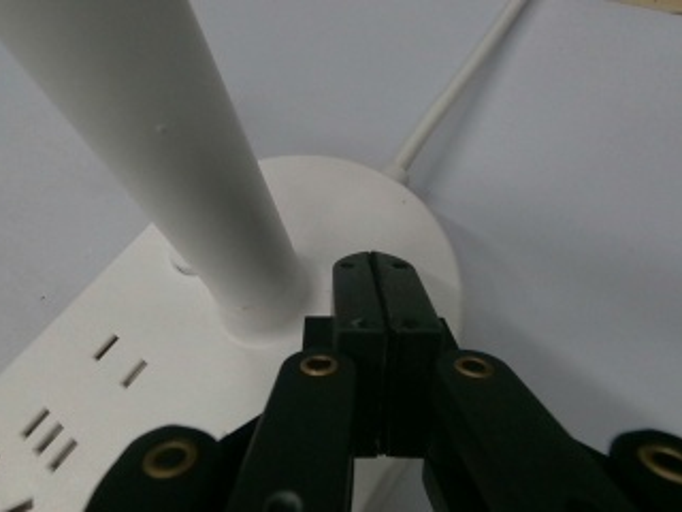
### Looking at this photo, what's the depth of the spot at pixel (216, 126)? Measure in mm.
That's 68 millimeters.

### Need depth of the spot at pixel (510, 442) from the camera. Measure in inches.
It's roughly 2.2 inches from the lens.

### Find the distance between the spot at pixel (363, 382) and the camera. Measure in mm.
I'd say 74 millimeters.

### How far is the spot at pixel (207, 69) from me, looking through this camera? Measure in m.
Approximately 0.063 meters.

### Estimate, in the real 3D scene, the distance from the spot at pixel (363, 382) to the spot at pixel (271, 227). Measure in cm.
~3.7 centimeters

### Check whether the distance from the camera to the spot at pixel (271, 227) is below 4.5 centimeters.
no

